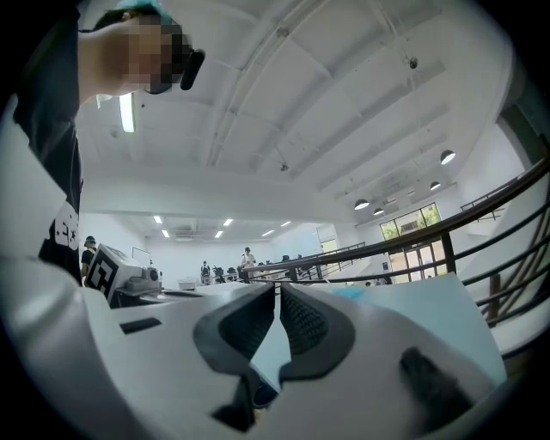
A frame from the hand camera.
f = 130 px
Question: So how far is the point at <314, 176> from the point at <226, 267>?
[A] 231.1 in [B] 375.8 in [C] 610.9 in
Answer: A

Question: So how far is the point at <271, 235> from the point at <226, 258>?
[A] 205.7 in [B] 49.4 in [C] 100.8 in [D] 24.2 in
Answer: C

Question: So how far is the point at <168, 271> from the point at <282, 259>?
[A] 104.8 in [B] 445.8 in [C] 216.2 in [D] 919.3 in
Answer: C

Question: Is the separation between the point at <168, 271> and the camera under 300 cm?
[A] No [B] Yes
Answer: A

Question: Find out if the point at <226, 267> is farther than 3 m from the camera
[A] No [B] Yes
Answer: B

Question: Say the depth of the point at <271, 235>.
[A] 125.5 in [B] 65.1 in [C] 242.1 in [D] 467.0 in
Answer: C

